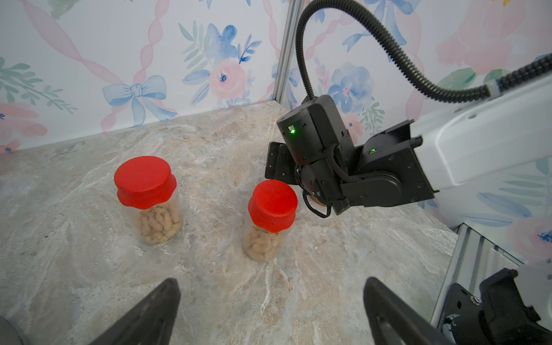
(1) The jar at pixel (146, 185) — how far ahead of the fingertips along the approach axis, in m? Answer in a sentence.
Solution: Only counting the approach direction, the jar at pixel (146, 185) is forward of the fingertip plane by 0.149 metres.
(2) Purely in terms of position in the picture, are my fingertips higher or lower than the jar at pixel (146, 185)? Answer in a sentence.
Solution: The fingertips are lower in the picture.
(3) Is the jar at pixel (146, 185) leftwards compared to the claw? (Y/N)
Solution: Y.
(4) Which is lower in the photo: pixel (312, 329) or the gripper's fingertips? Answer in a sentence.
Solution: Pixel (312, 329) is lower in the photo.
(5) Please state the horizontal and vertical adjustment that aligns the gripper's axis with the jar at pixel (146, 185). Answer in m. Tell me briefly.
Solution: You'd move 0.157 metres to the left and 0.031 metres down.
